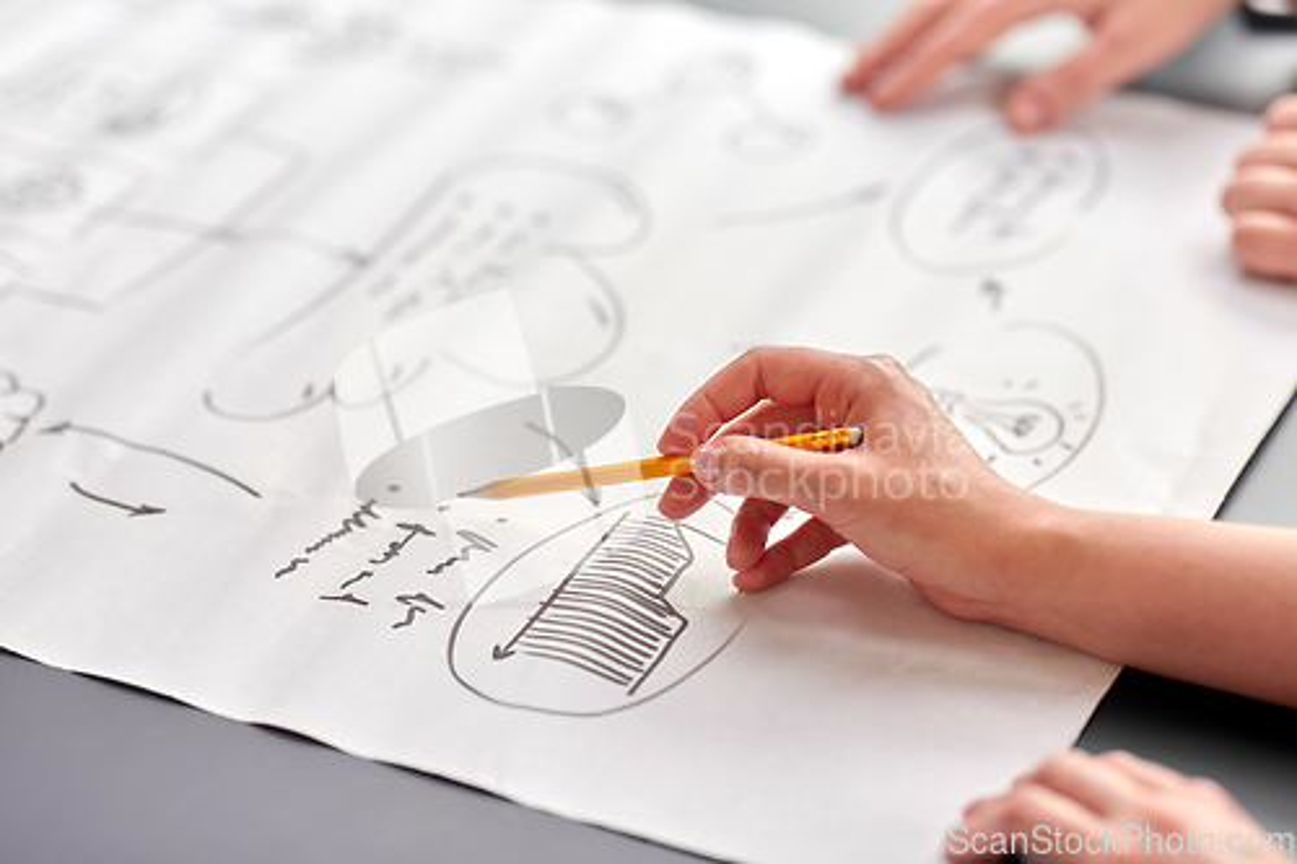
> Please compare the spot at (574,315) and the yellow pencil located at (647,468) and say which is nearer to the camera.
the yellow pencil located at (647,468)
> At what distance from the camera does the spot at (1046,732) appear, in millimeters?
577 millimeters
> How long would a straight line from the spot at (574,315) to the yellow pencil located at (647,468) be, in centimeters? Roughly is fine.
16 centimeters
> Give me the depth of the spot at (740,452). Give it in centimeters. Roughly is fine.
59 centimeters
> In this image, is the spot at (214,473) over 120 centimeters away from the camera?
no
